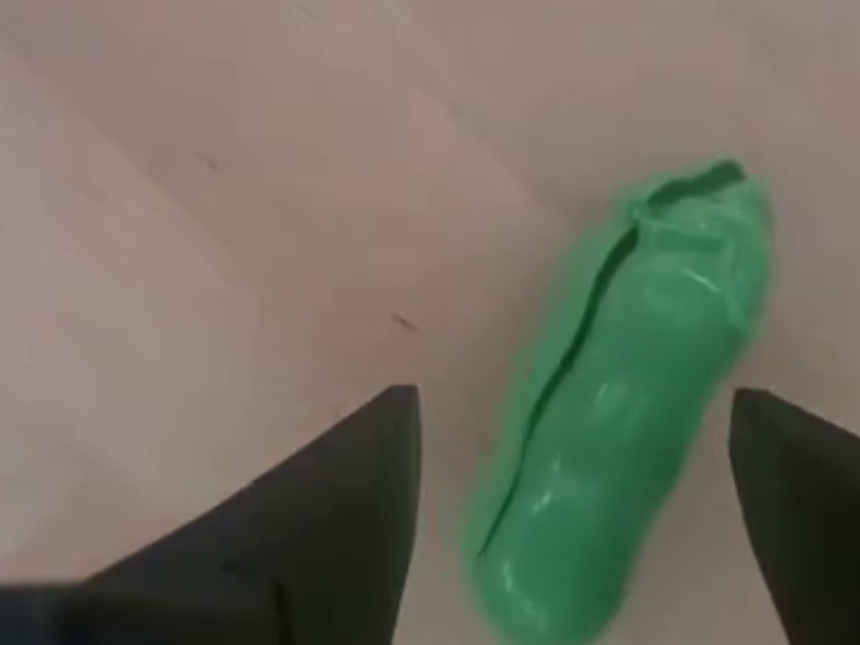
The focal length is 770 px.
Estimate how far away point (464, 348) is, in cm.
15.2
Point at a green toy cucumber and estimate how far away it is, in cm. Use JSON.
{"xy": [620, 417], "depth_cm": 12.1}
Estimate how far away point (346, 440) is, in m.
0.08
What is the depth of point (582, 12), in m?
0.15
